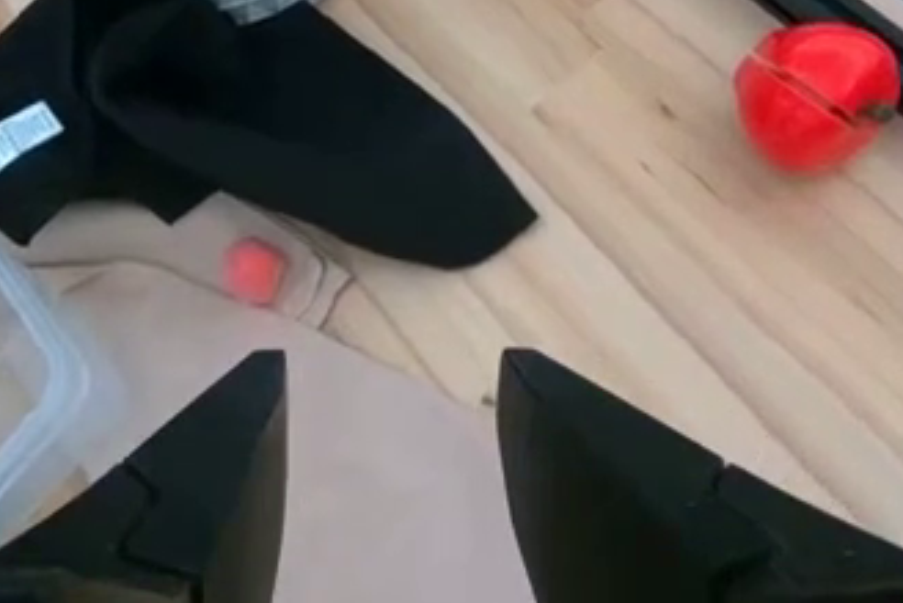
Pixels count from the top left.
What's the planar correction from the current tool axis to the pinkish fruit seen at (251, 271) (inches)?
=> left: 1.8 inches, down: 4.7 inches
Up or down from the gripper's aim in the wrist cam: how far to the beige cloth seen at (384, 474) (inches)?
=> down: 7.4 inches
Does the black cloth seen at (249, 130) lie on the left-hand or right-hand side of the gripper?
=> left
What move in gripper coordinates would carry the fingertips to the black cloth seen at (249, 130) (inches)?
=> left: 1.9 inches, down: 2.1 inches, forward: 13.0 inches
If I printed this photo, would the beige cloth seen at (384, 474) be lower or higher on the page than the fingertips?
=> lower
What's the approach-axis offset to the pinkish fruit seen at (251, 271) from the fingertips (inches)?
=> 12.2 inches
